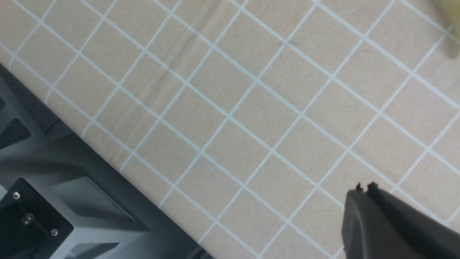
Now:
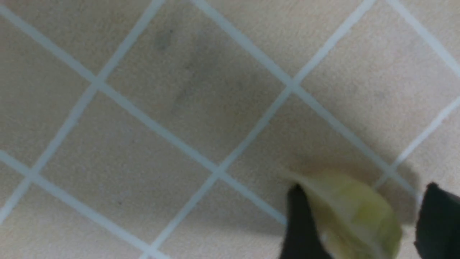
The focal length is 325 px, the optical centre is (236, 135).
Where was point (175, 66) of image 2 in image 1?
out of view
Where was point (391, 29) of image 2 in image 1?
out of view
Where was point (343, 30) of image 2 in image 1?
out of view
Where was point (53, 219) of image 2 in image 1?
[328, 27]
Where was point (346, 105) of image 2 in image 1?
out of view
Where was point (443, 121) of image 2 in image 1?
out of view
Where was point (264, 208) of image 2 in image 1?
[425, 19]
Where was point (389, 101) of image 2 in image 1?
out of view
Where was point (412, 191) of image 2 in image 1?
out of view
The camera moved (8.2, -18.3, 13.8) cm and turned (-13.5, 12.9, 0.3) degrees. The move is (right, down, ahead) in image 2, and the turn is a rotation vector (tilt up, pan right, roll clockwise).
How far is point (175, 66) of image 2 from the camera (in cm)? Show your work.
In image 1: out of view, so can't triangulate
Depth by eye ≈ 10.7 cm
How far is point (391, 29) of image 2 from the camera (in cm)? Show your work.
In image 1: out of view, so can't triangulate
Depth by eye ≈ 11.0 cm
